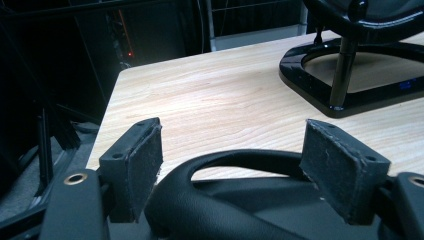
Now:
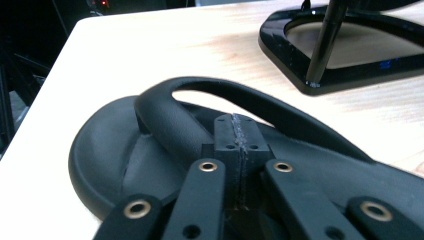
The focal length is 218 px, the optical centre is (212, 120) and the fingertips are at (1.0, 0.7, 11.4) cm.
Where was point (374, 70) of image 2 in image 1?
[394, 91]
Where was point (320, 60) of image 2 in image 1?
[341, 86]
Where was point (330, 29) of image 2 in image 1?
[346, 60]
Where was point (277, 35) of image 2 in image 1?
[296, 68]
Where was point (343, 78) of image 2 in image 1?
[365, 100]
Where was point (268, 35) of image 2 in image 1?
[288, 69]
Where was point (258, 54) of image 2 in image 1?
[281, 86]
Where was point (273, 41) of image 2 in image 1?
[293, 74]
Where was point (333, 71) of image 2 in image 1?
[354, 95]
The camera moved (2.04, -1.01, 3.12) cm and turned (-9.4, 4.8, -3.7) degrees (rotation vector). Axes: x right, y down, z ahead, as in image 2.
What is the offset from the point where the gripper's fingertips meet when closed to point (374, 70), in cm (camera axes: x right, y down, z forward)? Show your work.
Match in image 1: (394, 91)
Lens distortion: small
With the camera's turn undone = (394, 91) rotated by (9.4, -4.8, 3.7) degrees = (372, 68)
Shift in x = 372 - 374 = -2 px, too small to triangulate
Estimated depth ~ 25.8 cm
Right of the camera ~ 19.5 cm
Down from the camera ~ -6.0 cm
From the fingertips = (right, down, depth) - fingertips = (19.5, -6.0, 25.8) - (1.0, 0.7, 11.4) = (18.5, -6.7, 14.4) cm
Between the fingers? no
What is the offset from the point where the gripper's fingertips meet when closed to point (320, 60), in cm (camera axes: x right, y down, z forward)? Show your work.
Match in image 1: (341, 86)
Lens distortion: small
With the camera's turn undone = (341, 86) rotated by (9.4, -4.8, 3.7) degrees = (325, 58)
Shift in x = 325 - 320 = 5 px, too small to triangulate
Estimated depth ~ 21.9 cm
Right of the camera ~ 11.0 cm
Down from the camera ~ -6.1 cm
From the fingertips = (right, down, depth) - fingertips = (11.0, -6.1, 21.9) - (1.0, 0.7, 11.4) = (10.0, -6.8, 10.5) cm
Between the fingers? no
